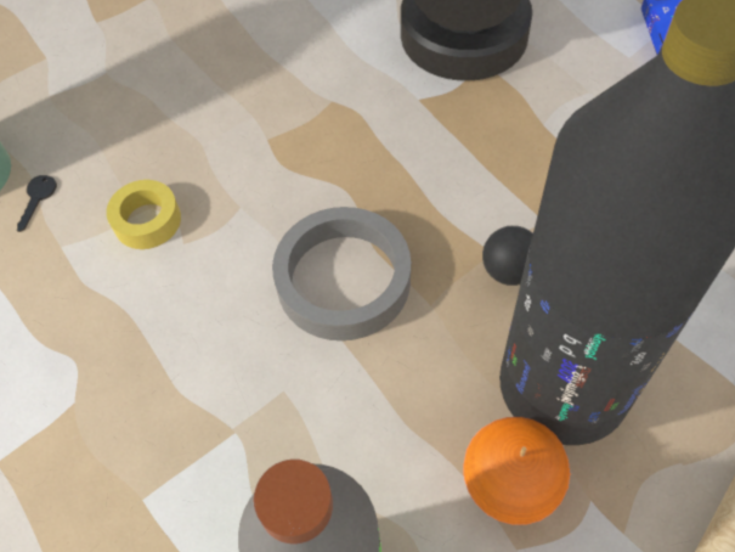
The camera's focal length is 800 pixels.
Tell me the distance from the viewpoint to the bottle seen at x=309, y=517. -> Around 30.7 centimeters.
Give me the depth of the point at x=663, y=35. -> About 67.7 centimeters from the camera.
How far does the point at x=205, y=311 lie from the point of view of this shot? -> Maybe 57.7 centimeters.
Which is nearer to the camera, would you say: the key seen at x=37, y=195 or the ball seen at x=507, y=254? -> I'd say the ball.
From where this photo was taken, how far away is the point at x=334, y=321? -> Looks like 54.2 centimeters.
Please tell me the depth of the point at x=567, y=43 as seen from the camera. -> Estimated at 69.9 centimeters.
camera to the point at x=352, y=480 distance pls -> Depth: 36.9 centimeters.
